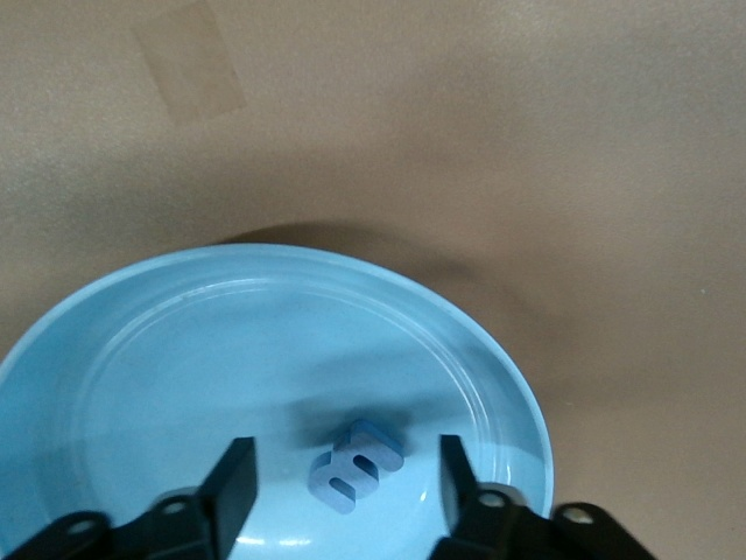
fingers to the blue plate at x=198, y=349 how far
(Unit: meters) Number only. 0.066
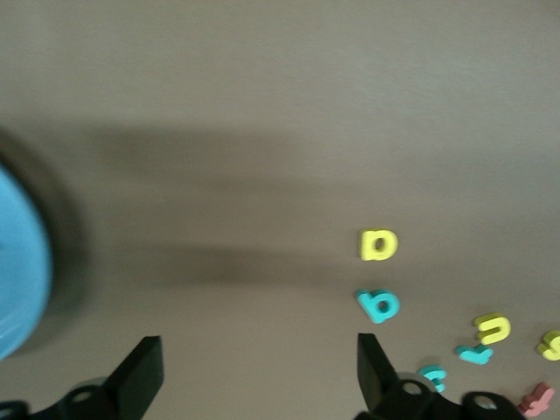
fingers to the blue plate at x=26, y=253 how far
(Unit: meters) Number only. 0.195
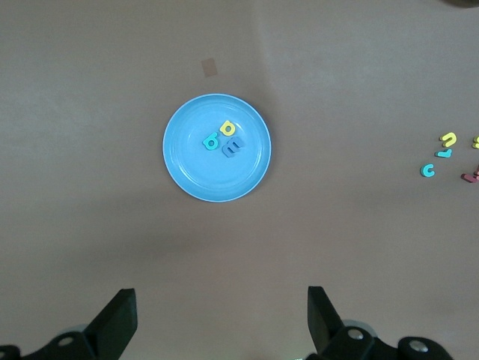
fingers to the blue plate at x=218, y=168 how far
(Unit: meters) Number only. 0.406
